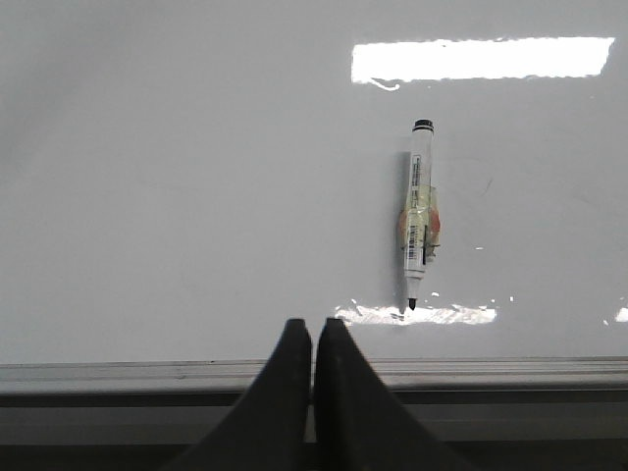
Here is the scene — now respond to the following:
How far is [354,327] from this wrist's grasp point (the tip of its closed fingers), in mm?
227

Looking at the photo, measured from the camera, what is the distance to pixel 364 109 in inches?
15.18

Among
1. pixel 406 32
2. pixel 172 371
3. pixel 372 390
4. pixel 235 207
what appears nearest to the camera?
pixel 372 390

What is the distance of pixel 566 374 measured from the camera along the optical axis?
33.1 centimetres

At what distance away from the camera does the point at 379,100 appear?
388 mm

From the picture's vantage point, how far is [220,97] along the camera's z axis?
388mm

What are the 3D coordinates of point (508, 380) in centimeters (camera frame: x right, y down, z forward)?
(13.1, 11.1, 32.8)

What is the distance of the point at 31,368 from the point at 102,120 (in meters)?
0.186

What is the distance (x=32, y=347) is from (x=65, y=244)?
2.84 inches

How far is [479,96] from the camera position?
390 mm

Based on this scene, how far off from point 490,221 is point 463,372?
111 mm

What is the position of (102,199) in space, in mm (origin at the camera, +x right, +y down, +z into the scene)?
(-157, -12, 360)

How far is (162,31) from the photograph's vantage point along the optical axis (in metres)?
0.405

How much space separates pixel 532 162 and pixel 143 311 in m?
0.308

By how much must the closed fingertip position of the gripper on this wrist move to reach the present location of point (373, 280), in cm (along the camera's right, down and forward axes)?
(4.3, 1.3, 23.1)

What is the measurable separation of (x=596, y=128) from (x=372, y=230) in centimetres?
19.7

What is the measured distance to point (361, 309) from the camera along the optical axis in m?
0.341

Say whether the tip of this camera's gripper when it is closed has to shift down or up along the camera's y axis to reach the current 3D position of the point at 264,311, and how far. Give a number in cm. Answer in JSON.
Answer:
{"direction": "down", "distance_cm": 3.4}

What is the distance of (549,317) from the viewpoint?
13.48 inches

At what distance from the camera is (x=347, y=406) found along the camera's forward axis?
7.7 centimetres

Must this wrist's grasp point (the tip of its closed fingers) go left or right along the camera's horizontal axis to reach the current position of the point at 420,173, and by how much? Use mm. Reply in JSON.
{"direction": "right", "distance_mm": 76}

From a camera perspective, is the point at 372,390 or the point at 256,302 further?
the point at 256,302

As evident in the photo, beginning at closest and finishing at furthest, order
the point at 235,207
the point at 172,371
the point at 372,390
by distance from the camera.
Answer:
the point at 372,390
the point at 172,371
the point at 235,207

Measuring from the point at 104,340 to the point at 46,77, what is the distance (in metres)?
0.216

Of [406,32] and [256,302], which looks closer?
[256,302]

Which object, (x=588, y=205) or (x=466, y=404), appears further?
(x=588, y=205)

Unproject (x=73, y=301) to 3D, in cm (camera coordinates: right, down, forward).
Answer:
(-16.7, 5.9, 33.8)
